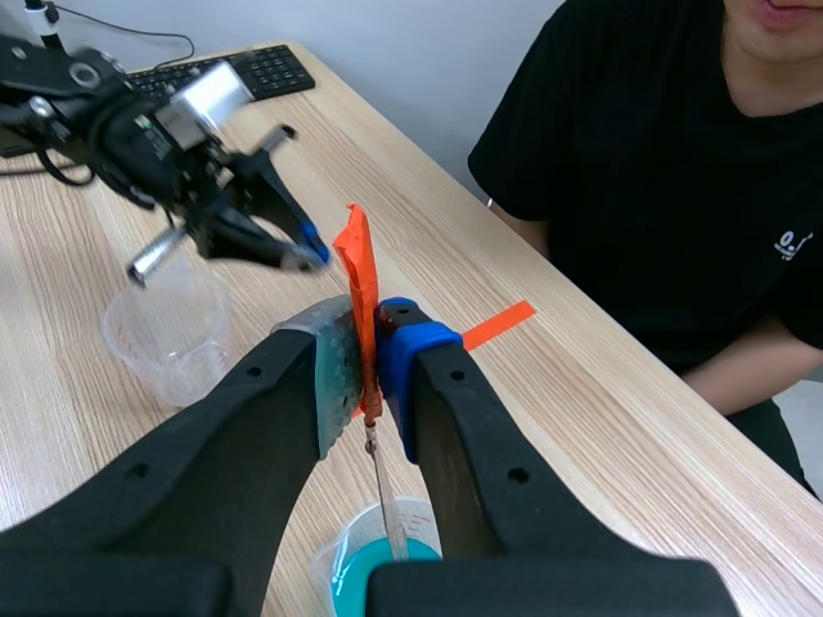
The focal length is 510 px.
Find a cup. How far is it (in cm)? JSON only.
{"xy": [167, 328], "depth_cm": 45.9}
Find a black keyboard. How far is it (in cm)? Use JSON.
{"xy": [270, 71], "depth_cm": 76.3}
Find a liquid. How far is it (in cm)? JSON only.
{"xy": [350, 581], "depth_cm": 31.5}
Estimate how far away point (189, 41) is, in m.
0.877
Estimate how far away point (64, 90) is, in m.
0.302
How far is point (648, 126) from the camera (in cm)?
48.7
